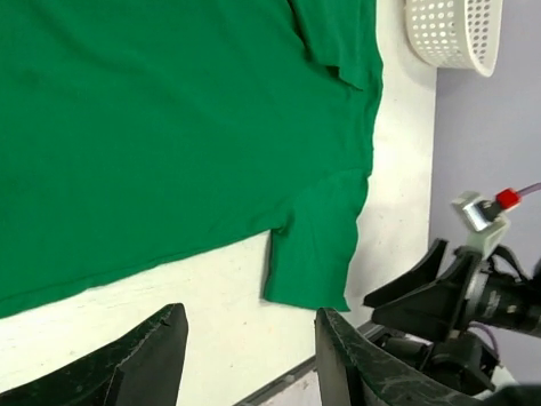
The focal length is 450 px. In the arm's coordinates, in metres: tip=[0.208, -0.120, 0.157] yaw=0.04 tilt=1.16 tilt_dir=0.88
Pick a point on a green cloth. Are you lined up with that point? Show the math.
Green cloth: pixel (105, 134)
Spot straight below the gripper: (26, 277)
Offset right in the image ≈ 0.049 m
Offset up in the image ≈ 0.077 m
Image right, in the arm's axes = (cos(yaw), sin(yaw)) = (cos(0.04), sin(0.04)) = (0.999, 0.040)
Image up, in the arm's axes = (-sin(yaw), cos(yaw)) = (-0.040, 0.999)
Move = offset right × image right + offset up × image up = 0.049 × (0.999, 0.040) + 0.077 × (-0.040, 0.999) = (0.046, 0.079) m
Goal = tip + move = (0.208, -0.120) + (0.046, 0.079) = (0.254, -0.041) m
Distance to move = √(0.046² + 0.079²) = 0.091 m
Lined up (within 0.02 m)? 0.091 ≥ 0.02, so no
